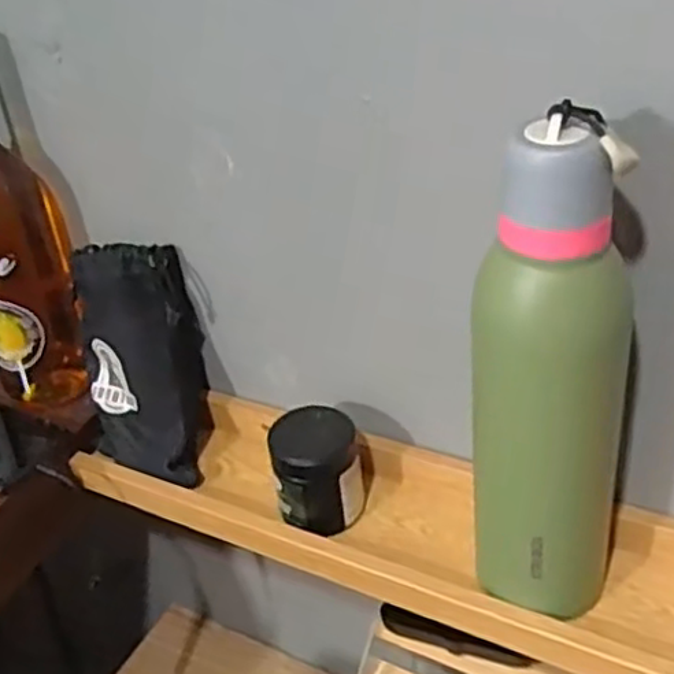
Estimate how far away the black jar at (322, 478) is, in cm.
57.6
